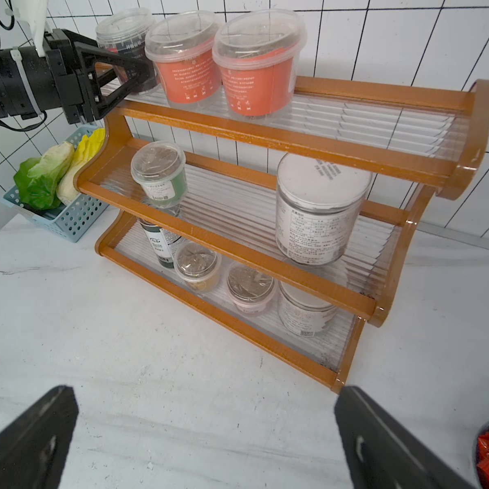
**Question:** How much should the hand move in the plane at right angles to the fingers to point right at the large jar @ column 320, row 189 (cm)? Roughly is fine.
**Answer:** 10 centimeters to the right and 2 centimeters up.

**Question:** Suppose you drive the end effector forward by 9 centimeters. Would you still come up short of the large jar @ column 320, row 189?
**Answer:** Yes.

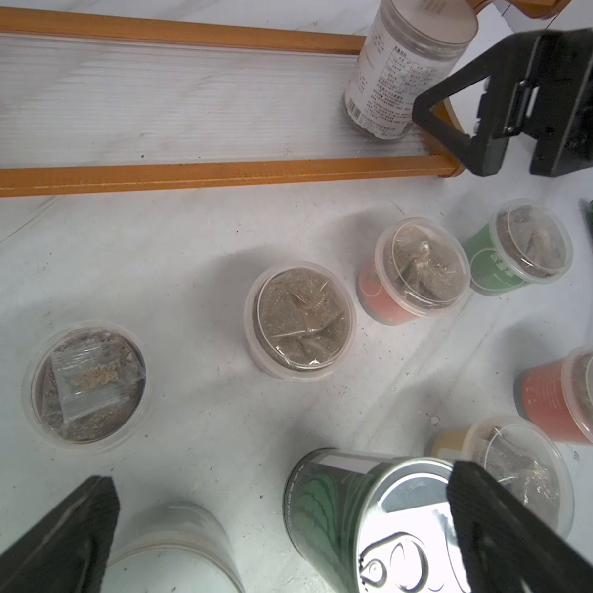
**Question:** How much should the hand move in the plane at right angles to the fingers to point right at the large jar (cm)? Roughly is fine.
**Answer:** 13 centimeters to the right and 14 centimeters up.

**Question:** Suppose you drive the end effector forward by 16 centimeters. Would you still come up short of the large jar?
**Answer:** Yes.

